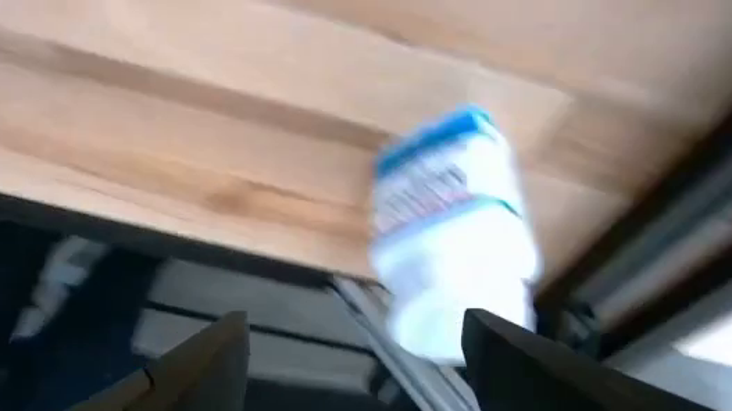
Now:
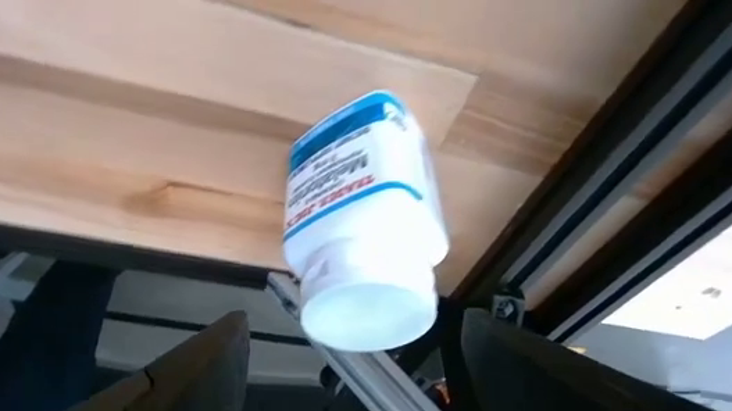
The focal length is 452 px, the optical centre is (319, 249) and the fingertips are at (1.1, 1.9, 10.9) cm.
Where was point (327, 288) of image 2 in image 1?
[419, 297]
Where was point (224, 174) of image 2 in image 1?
[309, 179]
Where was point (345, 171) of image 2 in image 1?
[440, 186]
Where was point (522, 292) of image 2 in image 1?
[594, 311]
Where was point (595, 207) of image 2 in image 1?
[685, 232]
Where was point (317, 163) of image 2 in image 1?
[410, 175]
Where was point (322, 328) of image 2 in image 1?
[414, 338]
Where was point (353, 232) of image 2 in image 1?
[444, 245]
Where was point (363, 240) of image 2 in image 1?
[454, 253]
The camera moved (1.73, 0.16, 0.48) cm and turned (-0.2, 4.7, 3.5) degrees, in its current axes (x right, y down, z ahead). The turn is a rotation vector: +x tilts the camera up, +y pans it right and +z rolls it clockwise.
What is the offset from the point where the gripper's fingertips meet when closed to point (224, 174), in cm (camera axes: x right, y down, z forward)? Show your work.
Same point in image 1: (309, 179)
Lens distortion: small
Without the rotation = (309, 179) rotated by (0.2, -4.7, -3.5) degrees = (267, 179)
Parallax in x = 267 − 224 = 43 px
Pixels from centre = 267 − 319 = -52 px
Depth = (focal length × move right − pixels from centre × move ahead) / parallax = (452 × 1.73 − (-52) × 0.48) / 43 = (781.96 − (-24.96)) / 43 = 806.92 / 43 = 18.8 cm
Right of the camera = (x − centre x) × depth / focal length = (224 − 319) × 18.8 / 452 = -4.0 cm
Down from the camera = (y − centre y) × depth / focal length = (174 − 249) × 18.8 / 452 = -3.1 cm
From the fingertips = (right, down, depth) − fingertips = (-4.0, -3.1, 18.8) − (1.1, 1.9, 10.9) = (-5.1, -5.0, 7.9) cm
Between the fingers? no
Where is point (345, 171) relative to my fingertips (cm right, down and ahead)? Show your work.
Same point in image 1: (440, 186)
Lens distortion: small
Without the rotation = (440, 186) rotated by (0.2, -4.7, -3.5) degrees = (397, 180)
Parallax in x = 397 − 345 = 52 px
Pixels from centre = 397 − 319 = 78 px
Depth = (focal length × move right − pixels from centre × move ahead) / parallax = (452 × 1.73 − 78 × 0.48) / 52 = (781.96 − 37.44) / 52 = 744.52 / 52 = 14.3 cm
Right of the camera = (x − centre x) × depth / focal length = (345 − 319) × 14.3 / 452 = 0.8 cm
Down from the camera = (y − centre y) × depth / focal length = (171 − 249) × 14.3 / 452 = -2.5 cm
From the fingertips = (right, down, depth) − fingertips = (0.8, -2.5, 14.3) − (1.1, 1.9, 10.9) = (-0.3, -4.4, 3.4) cm
Between the fingers? no
